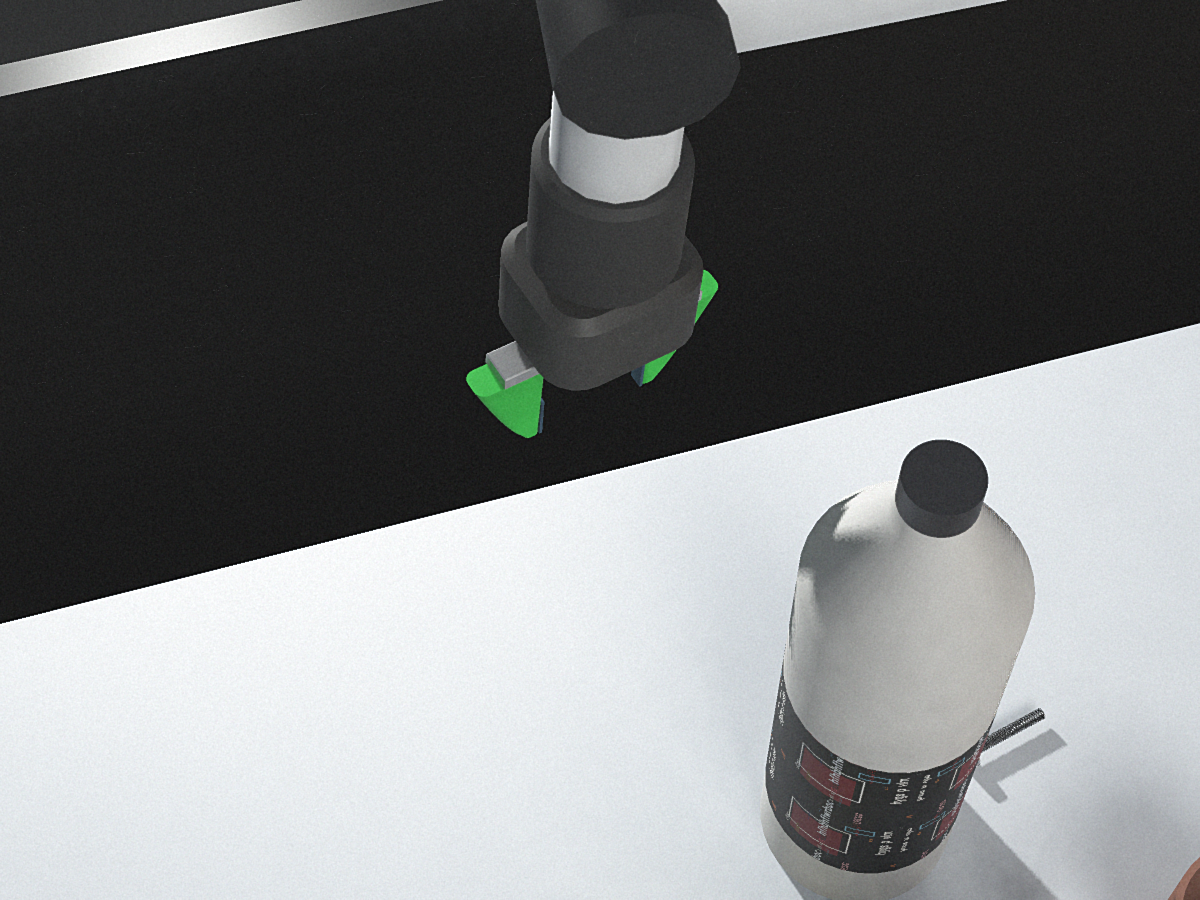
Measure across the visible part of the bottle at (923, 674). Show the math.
True size ≈ 8.6 cm
Edges: (784, 652), (1004, 688)
Size in pixels = √((1004 − 784)² + (688 − 652)²) = 223 px
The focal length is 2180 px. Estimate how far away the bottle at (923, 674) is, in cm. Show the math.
Depth = focal length × true size ÷ size in pixels = 2180 × 8.6 ÷ 223 = 84.1 cm
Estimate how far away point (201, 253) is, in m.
1.23
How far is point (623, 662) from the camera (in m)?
1.05
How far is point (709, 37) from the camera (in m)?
0.65
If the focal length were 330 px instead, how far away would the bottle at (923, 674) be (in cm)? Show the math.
Depth = focal length × true size ÷ size in pixels = 330 × 8.6 ÷ 223 = 12.7 cm
